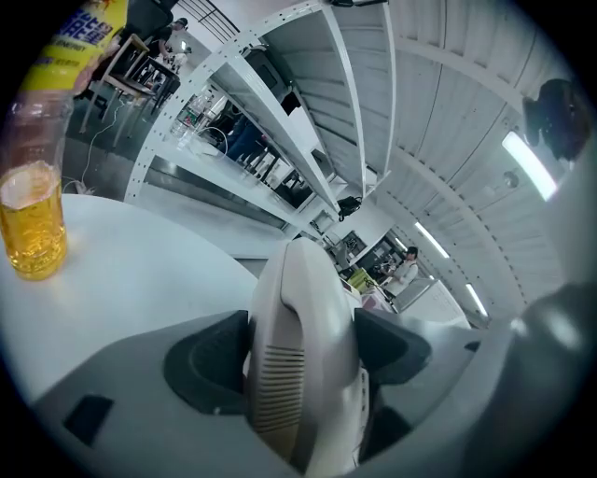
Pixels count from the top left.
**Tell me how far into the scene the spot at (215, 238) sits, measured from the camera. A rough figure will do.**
0.96 m

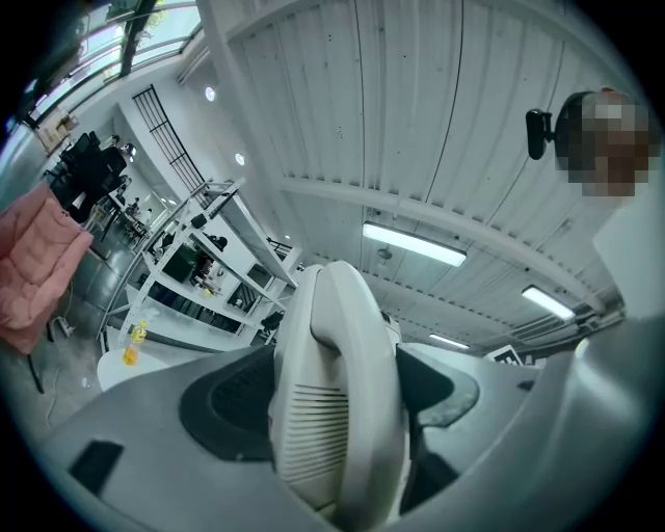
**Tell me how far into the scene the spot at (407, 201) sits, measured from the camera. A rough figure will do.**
1.58 m

